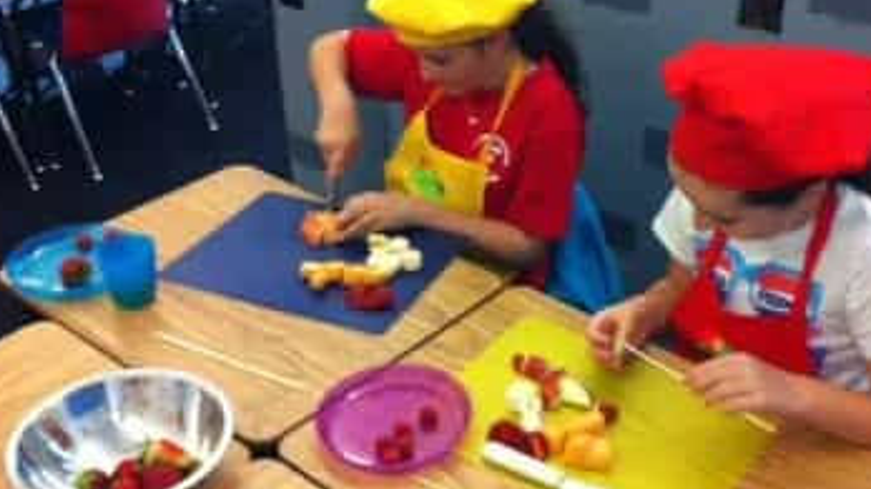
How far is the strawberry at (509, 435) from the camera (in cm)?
131.9
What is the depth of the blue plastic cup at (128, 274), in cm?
154.6
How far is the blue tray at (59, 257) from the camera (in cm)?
164.6
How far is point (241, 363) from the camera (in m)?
1.46
